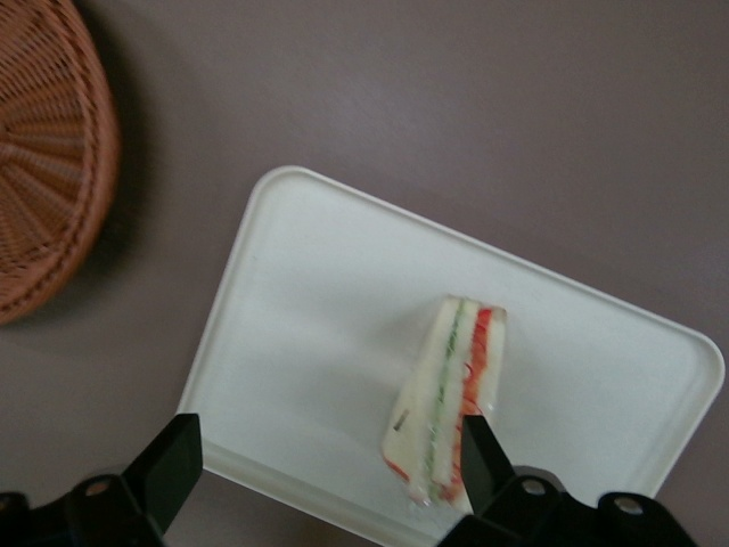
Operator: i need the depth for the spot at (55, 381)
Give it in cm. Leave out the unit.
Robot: 38
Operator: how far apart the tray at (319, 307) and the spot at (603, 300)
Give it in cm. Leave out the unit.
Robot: 22
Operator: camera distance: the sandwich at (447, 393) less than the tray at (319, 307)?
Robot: yes
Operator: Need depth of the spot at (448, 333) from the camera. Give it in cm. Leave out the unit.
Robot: 32
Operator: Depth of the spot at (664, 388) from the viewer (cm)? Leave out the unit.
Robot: 34
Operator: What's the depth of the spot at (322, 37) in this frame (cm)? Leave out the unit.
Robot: 32
